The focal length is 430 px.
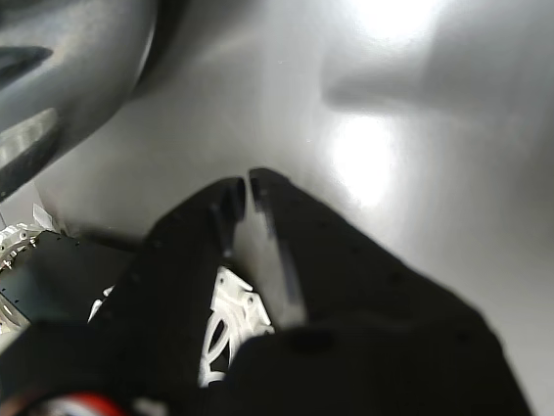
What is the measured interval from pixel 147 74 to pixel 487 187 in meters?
0.146

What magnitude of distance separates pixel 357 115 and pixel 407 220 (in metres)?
0.042

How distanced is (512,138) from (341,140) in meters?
0.059

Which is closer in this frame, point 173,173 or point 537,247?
point 537,247

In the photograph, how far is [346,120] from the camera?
0.136m

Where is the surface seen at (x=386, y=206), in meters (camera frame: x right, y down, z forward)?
(0.039, -0.001, 0.147)

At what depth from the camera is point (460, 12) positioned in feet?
0.308

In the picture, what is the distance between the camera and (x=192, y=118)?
6.90 inches

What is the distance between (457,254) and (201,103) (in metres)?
0.115

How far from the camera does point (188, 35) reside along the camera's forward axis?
149 mm

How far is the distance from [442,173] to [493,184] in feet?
0.058

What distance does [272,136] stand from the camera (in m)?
0.158

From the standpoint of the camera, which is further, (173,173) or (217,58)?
(173,173)

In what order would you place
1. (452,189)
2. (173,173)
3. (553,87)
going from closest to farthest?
(553,87) → (452,189) → (173,173)

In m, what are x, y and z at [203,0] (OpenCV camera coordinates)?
(-0.026, -0.075, 0.136)

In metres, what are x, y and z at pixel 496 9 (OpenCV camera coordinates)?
(0.058, -0.053, 0.087)

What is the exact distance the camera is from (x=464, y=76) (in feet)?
0.343

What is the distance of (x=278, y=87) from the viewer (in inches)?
5.61

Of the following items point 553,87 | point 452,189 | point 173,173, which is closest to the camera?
point 553,87

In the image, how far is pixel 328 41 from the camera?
4.79 inches

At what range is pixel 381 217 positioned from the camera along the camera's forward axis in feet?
0.495

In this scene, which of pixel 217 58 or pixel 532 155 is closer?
pixel 532 155
